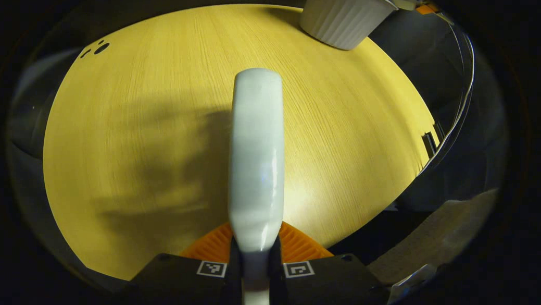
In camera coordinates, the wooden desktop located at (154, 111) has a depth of 18.5 cm.
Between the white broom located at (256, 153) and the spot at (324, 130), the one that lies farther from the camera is the spot at (324, 130).
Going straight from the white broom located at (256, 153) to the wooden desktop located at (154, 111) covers 18.4 cm.
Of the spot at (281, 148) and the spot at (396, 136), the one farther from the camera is the spot at (396, 136).
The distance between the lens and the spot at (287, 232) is 11.5 cm.
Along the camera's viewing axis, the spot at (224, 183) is 19.0 cm out.
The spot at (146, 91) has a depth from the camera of 18.6 cm.
